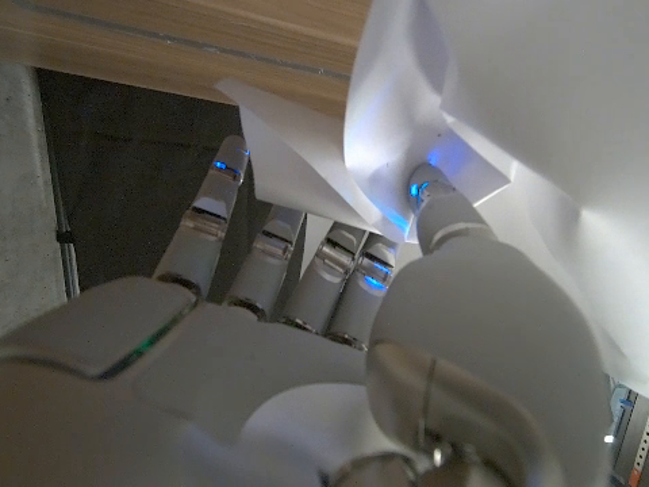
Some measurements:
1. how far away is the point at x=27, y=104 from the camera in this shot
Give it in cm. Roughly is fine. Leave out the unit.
60
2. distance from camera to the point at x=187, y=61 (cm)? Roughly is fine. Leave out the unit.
38
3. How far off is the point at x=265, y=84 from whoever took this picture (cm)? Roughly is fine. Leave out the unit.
42
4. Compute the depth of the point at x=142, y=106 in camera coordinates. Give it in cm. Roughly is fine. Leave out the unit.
63
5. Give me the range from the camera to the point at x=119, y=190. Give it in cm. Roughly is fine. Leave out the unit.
68
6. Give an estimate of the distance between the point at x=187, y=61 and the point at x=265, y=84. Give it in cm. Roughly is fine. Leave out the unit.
9
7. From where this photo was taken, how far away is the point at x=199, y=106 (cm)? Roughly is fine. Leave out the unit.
64
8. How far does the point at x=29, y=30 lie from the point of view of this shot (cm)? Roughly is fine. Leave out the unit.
37
